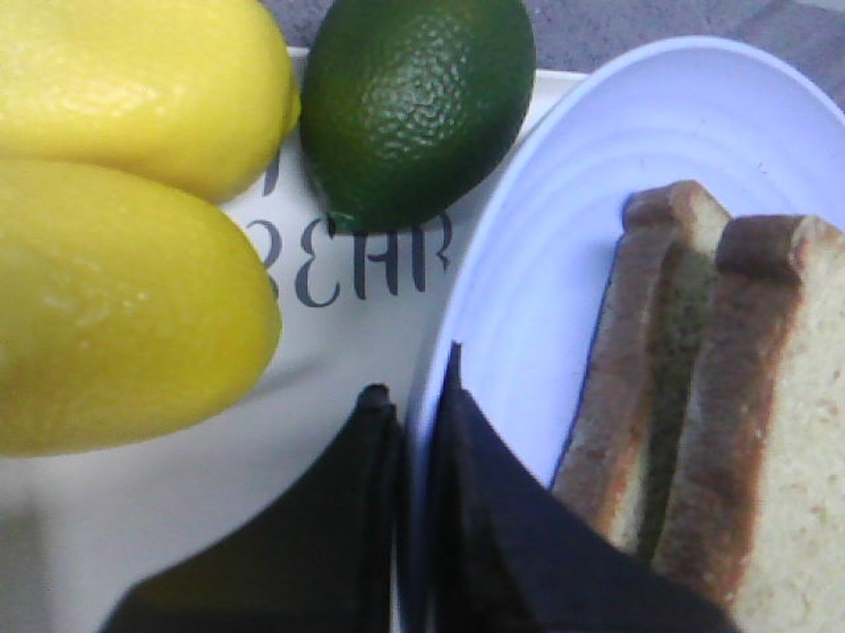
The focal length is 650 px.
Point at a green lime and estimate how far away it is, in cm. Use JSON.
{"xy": [417, 86], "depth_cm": 16.7}
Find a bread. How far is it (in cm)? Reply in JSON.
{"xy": [617, 462], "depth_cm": 15.2}
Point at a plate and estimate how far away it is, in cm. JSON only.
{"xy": [710, 111], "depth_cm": 18.1}
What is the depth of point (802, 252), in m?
0.142
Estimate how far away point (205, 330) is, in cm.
12.2
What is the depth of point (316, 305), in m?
0.191
